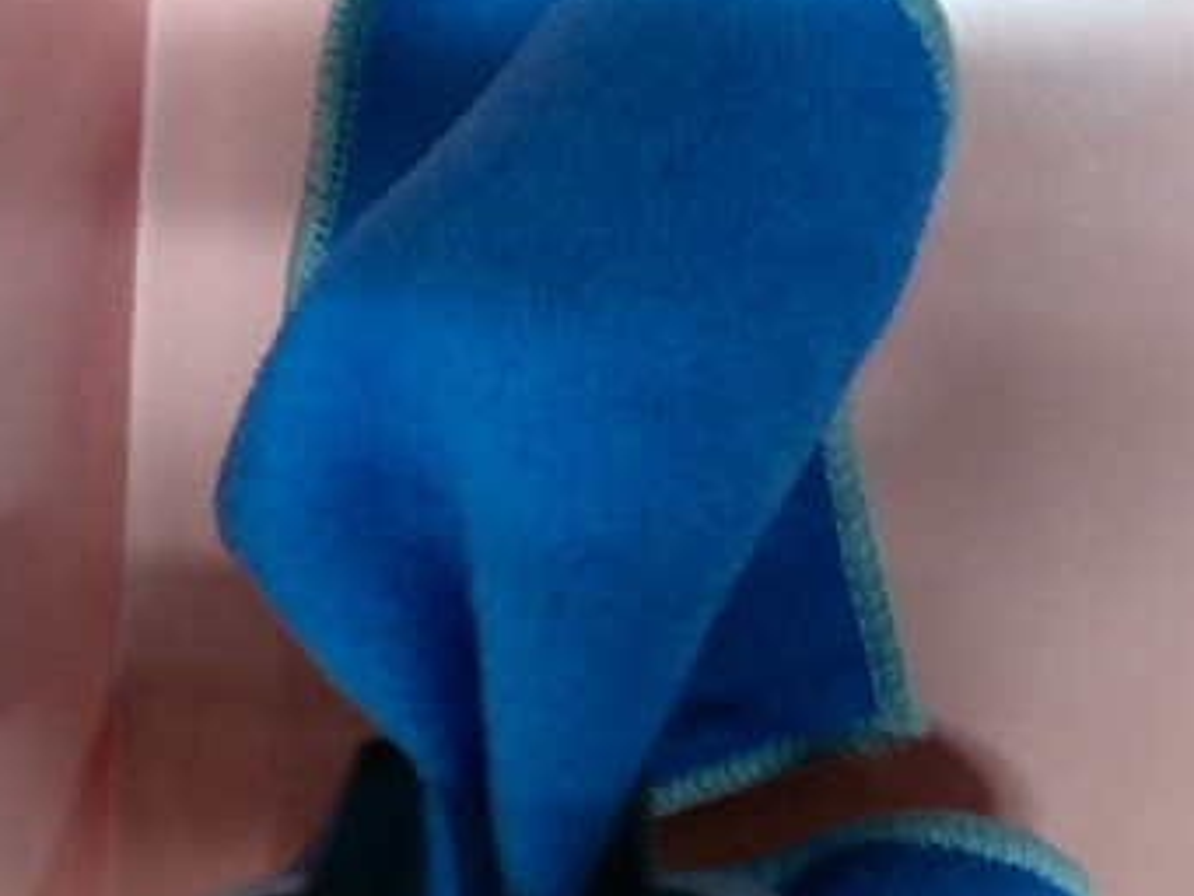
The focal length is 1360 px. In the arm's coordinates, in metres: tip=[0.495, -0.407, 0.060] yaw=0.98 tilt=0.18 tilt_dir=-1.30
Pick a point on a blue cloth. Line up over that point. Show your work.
Blue cloth: pixel (540, 484)
Spot straight below the gripper: (504, 810)
Gap right in the image ≈ 0.008 m
Gap up in the image ≈ 0.050 m
Image right, in the arm's axes = (cos(yaw), sin(yaw)) = (cos(0.98), sin(0.98)) = (0.557, 0.830)
Image up, in the arm's axes = (-sin(yaw), cos(yaw)) = (-0.830, 0.557)
Move = gap right * image right + gap up * image up = 0.008 * (0.557, 0.830) + 0.050 * (-0.830, 0.557) = (-0.037, 0.034) m
New position = tip + move = (0.495, -0.407) + (-0.037, 0.034) = (0.458, -0.373) m
Length of the move = sqrt((-0.037)^2 + 0.034^2) = 0.050 m
Lined up before the move (within 0.02 m)? 0.050 >= 0.02, so no
